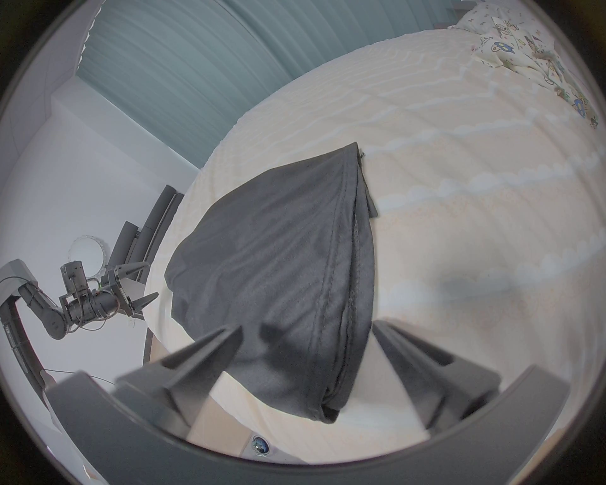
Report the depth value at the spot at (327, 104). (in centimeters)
roughly 28.1 cm
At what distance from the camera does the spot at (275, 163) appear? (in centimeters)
roughly 26.5 cm
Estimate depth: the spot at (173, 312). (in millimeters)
roughly 229 mm
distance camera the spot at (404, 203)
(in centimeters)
roughly 11.5 cm
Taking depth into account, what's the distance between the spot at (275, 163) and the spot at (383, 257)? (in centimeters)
roughly 23.9 cm
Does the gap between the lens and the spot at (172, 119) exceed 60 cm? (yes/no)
yes
